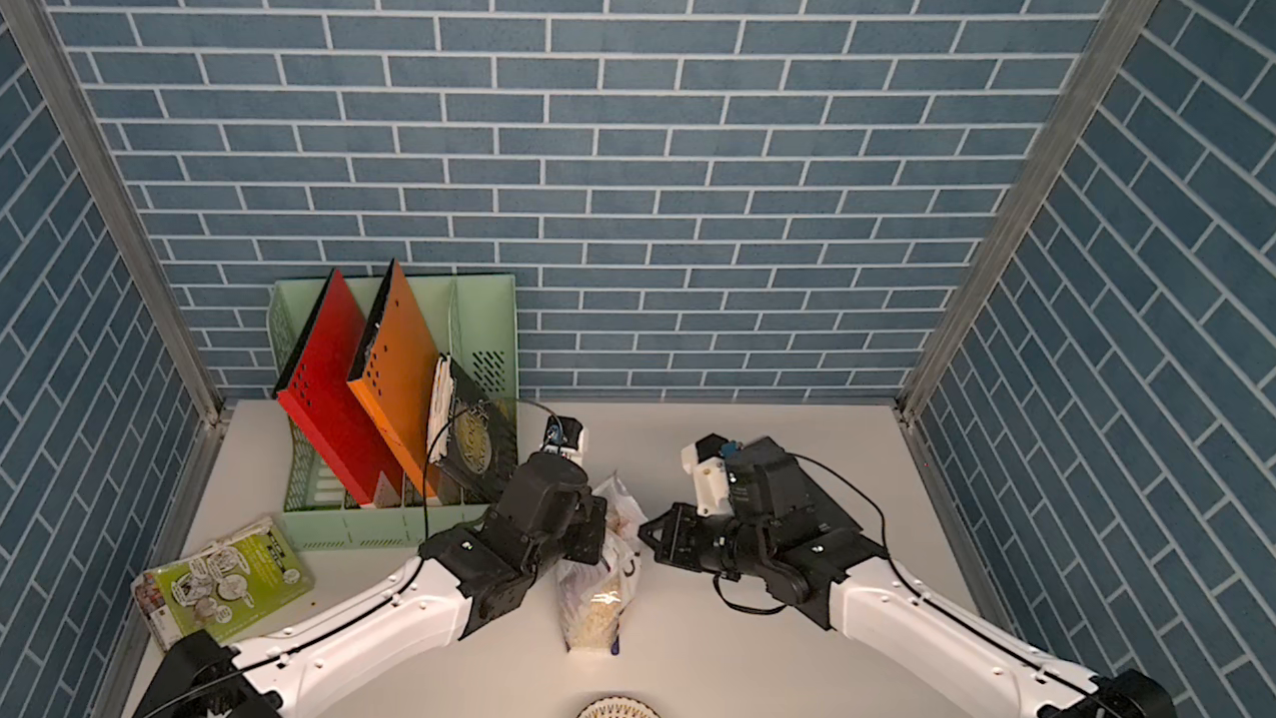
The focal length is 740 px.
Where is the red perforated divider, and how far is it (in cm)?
(312, 382), 86.5 cm
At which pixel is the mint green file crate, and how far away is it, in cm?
(469, 319), 105.6 cm
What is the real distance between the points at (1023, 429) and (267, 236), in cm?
106.9
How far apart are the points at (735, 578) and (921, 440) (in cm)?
70.2
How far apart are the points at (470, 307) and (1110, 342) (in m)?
0.784
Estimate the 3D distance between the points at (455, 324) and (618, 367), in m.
0.303
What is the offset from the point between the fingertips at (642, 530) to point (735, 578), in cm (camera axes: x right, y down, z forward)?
7.8, 3.9, -11.3
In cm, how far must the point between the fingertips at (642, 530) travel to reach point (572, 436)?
19.0
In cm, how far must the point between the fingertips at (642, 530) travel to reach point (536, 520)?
26.5
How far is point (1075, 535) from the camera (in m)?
0.907
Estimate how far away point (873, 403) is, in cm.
126.9
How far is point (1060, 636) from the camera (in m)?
0.933
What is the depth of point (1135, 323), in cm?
81.3
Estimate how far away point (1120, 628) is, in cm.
83.9
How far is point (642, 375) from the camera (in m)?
1.234
